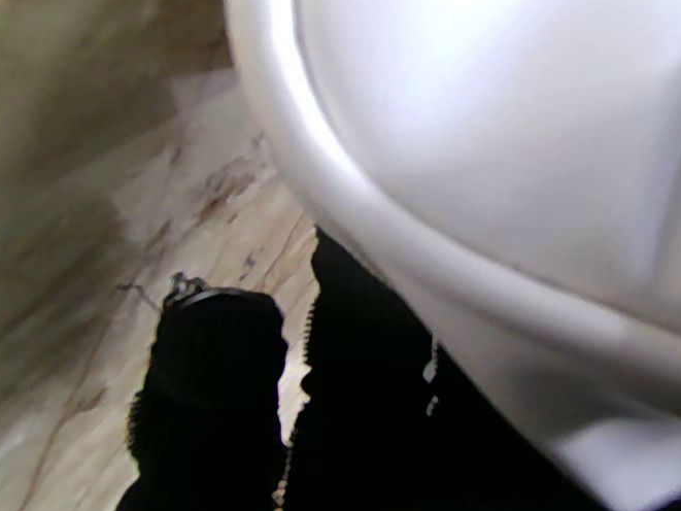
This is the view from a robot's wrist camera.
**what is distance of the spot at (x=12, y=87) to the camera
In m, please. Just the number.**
0.062

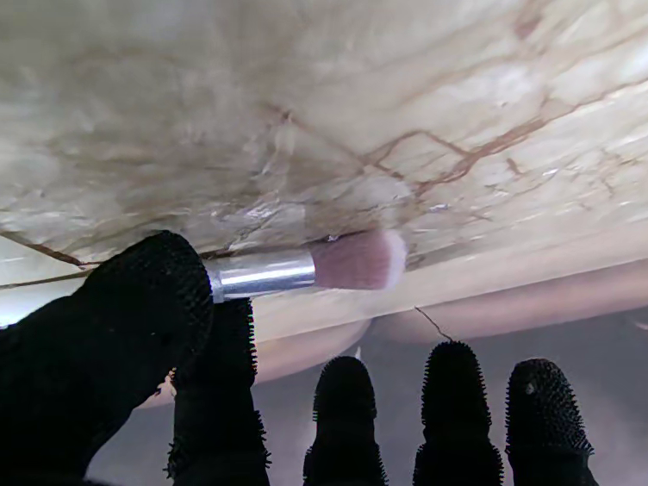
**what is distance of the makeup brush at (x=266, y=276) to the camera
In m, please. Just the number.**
0.121

